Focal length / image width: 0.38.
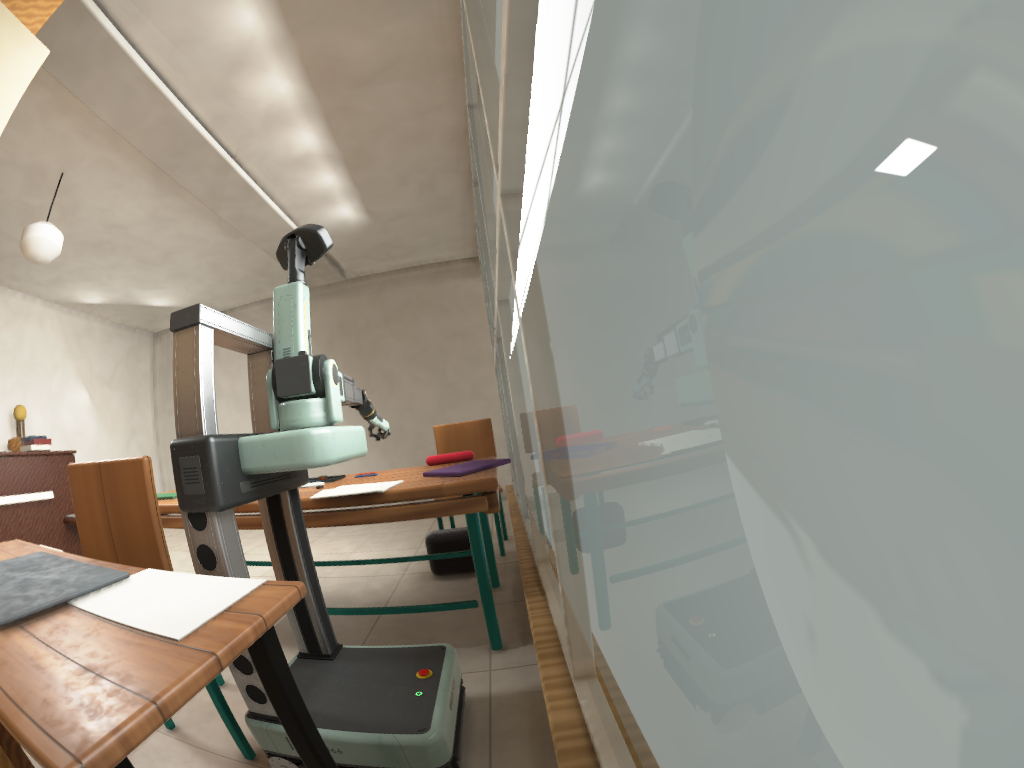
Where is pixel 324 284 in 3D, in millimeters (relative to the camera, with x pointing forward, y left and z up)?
(4426, 2336, 1240)

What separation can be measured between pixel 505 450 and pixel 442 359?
1.29 meters

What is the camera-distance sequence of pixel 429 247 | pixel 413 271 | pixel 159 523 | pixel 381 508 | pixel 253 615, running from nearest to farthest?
pixel 253 615, pixel 159 523, pixel 381 508, pixel 429 247, pixel 413 271

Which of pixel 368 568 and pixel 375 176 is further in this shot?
pixel 375 176

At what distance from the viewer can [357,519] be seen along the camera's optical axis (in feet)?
4.34

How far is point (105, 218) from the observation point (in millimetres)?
1800

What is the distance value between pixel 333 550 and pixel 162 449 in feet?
12.98

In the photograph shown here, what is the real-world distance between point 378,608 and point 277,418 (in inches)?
38.78

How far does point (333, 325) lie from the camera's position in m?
4.56

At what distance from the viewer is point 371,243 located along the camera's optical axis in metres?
3.84

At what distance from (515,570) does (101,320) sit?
20.058ft

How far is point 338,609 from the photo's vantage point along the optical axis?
4.466 ft

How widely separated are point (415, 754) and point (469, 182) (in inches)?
141.04

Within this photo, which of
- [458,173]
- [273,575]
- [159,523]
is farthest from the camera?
[458,173]

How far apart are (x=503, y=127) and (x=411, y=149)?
7.656 ft

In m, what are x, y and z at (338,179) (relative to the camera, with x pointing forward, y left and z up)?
(2.622, 1.373, 1.618)

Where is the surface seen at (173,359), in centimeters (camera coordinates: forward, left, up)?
(69.2, 80.3, 5.8)

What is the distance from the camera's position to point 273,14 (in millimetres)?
1039

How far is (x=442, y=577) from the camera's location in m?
2.29

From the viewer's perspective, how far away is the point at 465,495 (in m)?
1.42

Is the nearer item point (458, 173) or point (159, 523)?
point (159, 523)

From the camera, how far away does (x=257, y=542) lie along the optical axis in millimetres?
3300

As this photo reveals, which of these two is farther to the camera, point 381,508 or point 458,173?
point 458,173
